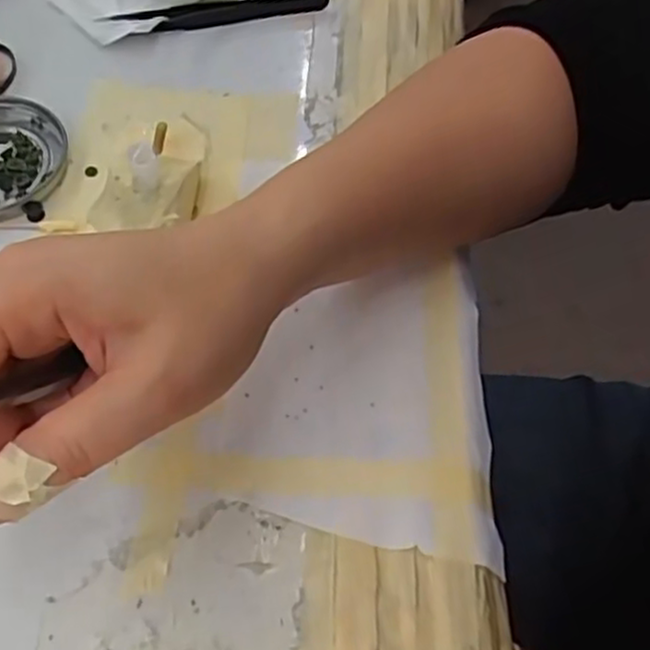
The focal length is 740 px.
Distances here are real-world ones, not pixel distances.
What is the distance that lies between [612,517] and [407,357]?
21.0 cm

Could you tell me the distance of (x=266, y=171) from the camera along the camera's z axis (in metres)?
0.371

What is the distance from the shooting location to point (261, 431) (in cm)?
28.7

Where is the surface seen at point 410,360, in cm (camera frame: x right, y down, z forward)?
(3.4, 1.6, 31.4)

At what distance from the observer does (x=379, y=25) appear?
428mm

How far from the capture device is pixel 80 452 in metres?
0.190

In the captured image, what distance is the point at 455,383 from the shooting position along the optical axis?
1.014ft

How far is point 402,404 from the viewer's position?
30.1cm

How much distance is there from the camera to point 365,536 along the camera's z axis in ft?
0.875

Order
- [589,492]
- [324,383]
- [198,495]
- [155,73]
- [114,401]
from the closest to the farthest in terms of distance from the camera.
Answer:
[114,401]
[198,495]
[324,383]
[155,73]
[589,492]

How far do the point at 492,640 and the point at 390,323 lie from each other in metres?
0.132

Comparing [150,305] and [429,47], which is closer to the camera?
[150,305]

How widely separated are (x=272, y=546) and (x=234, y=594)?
0.072ft

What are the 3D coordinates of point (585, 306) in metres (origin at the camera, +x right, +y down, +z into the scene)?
(0.414, -0.026, 1.262)

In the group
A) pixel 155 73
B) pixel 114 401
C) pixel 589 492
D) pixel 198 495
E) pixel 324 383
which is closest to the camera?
pixel 114 401

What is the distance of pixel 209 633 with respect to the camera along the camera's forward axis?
244 mm

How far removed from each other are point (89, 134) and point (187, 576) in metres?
0.226

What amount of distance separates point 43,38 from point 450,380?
0.978 feet

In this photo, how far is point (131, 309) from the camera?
0.200 meters

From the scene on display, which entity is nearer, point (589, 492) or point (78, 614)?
point (78, 614)

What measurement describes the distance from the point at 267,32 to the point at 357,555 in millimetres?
308

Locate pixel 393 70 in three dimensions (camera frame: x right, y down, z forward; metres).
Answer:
(0.034, -0.135, 0.413)

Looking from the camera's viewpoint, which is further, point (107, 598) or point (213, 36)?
point (213, 36)
